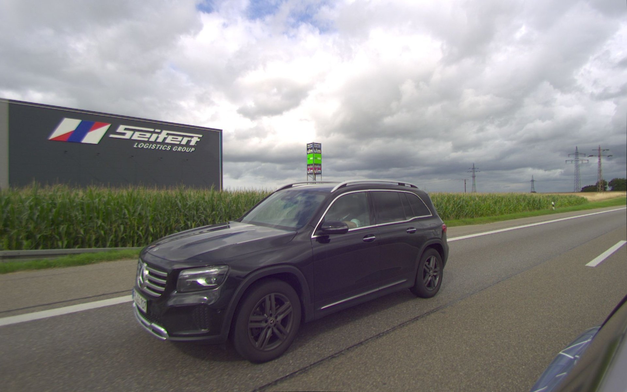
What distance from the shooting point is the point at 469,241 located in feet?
33.7

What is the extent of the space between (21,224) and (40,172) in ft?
148

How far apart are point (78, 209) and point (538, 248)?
13.6 metres

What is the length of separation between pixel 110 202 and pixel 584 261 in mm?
12955

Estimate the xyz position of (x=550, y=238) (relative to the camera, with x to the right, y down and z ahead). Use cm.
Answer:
(813, 150, 1092)

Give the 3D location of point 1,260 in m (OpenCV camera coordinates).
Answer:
(-6.88, 1.47, 7.23)

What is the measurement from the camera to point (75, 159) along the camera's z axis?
46.7 m

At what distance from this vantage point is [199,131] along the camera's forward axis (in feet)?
194

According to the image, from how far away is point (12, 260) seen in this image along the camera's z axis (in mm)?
7123

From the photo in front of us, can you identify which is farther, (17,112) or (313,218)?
(17,112)

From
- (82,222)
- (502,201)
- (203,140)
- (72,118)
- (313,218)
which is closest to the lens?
(313,218)

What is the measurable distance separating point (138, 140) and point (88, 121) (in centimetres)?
710

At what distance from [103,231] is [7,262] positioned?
17.5 feet

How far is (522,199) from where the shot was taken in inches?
1466

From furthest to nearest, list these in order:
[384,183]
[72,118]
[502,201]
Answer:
[72,118] > [502,201] > [384,183]

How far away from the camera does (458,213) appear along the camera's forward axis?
997 inches

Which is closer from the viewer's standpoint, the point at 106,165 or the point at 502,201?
the point at 502,201

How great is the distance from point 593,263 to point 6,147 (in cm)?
5766

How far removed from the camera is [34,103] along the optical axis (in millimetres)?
43916

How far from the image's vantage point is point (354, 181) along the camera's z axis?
5.68 meters

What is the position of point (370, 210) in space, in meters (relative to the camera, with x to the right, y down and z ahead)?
(0.87, 0.25, 4.63)

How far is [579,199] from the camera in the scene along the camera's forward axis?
2044 inches

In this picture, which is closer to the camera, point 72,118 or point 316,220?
point 316,220
